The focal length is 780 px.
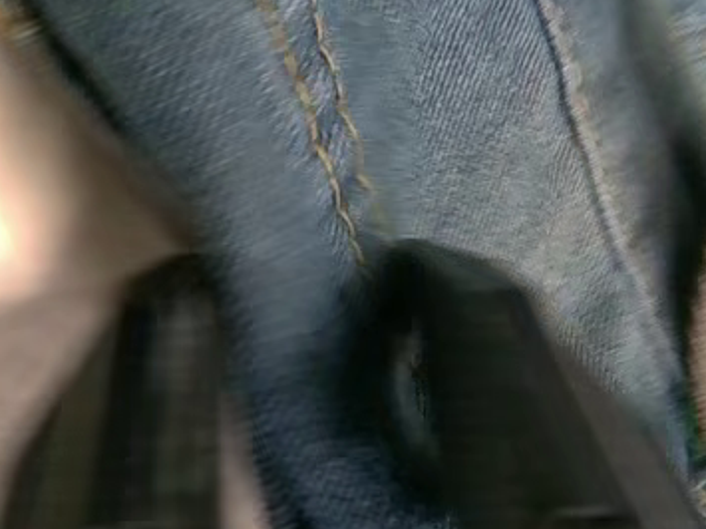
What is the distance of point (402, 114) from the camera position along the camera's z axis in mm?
112

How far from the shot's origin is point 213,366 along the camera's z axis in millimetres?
75

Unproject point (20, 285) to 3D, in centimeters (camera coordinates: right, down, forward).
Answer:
(-3.6, 0.2, 8.0)

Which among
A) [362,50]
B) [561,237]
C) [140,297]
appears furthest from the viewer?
[561,237]

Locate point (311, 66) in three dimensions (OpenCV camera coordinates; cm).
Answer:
(-0.5, -2.2, 8.4)

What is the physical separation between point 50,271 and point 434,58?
0.066m

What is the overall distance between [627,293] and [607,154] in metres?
0.024

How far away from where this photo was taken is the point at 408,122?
11.3 cm

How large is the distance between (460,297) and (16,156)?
0.049 meters

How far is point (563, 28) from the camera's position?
0.432 ft

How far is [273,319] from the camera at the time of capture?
0.288 feet

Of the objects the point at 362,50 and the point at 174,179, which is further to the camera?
the point at 362,50

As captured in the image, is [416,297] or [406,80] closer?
[416,297]

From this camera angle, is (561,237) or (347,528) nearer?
(347,528)

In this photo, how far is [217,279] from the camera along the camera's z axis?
0.083m

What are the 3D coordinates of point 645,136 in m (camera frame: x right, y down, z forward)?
(0.052, -0.023, 0.143)

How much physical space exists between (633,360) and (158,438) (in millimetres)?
93

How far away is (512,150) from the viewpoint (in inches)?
5.01

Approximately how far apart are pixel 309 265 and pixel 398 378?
1.8cm

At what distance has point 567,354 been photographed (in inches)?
3.11

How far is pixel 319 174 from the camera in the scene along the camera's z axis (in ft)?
0.291

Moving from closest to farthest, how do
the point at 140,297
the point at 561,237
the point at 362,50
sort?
1. the point at 140,297
2. the point at 362,50
3. the point at 561,237

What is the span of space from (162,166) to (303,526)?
0.046 m
